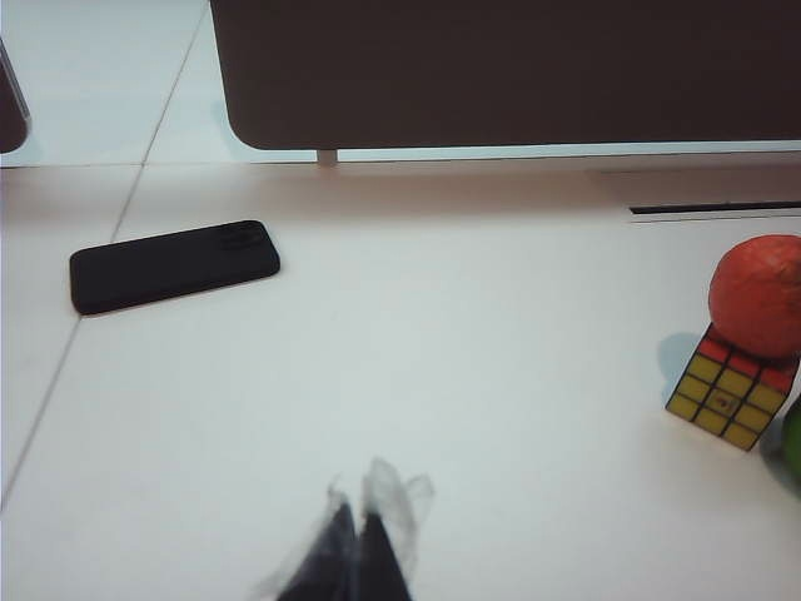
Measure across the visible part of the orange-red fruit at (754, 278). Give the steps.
Real size ~ 7.0 cm
Opposite edges: (754, 238), (754, 353)
Size in the image = 353 - 238 = 115 px
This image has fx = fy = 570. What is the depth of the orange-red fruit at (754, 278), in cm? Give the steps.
Distance from the camera = focal length * real size / size in the image = 570 * 7.0 / 115 = 34.7 cm
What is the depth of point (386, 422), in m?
0.379
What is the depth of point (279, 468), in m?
0.349
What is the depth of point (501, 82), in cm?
61.2
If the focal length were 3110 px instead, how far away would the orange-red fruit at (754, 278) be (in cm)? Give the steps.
Distance from the camera = focal length * real size / size in the image = 3110 * 7.0 / 115 = 189.3 cm
